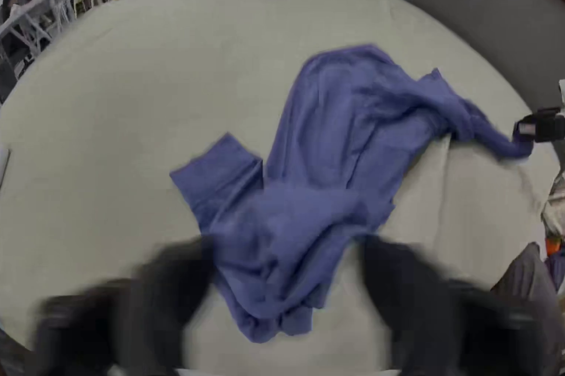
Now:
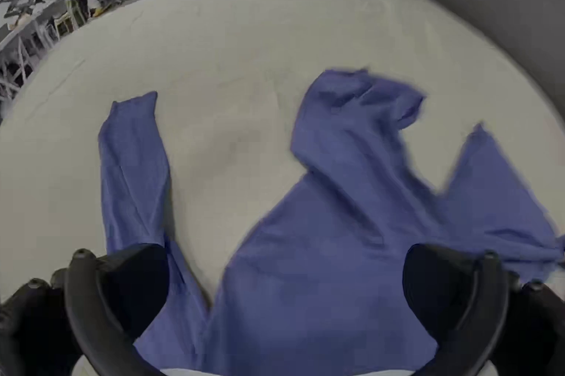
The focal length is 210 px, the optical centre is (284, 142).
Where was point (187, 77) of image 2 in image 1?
[239, 26]
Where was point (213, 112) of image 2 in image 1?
[261, 42]
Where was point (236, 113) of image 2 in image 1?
[276, 44]
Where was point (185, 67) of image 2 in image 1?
[237, 22]
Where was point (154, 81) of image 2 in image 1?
[213, 26]
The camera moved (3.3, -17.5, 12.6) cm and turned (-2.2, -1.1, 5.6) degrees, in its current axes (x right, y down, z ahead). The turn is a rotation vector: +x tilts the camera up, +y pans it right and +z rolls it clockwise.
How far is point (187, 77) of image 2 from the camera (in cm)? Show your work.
In image 1: (239, 26)
Lens distortion: too large to triangulate
Depth by eye ≈ 30.9 cm
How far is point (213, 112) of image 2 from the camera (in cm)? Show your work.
In image 1: (261, 42)
Lens distortion: too large to triangulate
Depth by eye ≈ 26.4 cm
